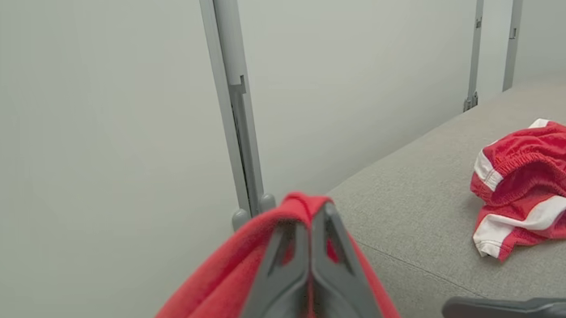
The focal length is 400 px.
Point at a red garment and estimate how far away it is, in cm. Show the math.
Location: (548, 188)
Edge pixels: (525, 130), (559, 238)
Size in the image = √((559 − 525)² + (238 − 130)²) = 113 px
Physical size ≈ 13.3 cm
Depth = focal length × physical size / size in the image = 400 × 13.3 / 113 = 47.1 cm
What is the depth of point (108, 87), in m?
0.56
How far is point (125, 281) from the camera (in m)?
0.65
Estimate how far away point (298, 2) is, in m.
0.79
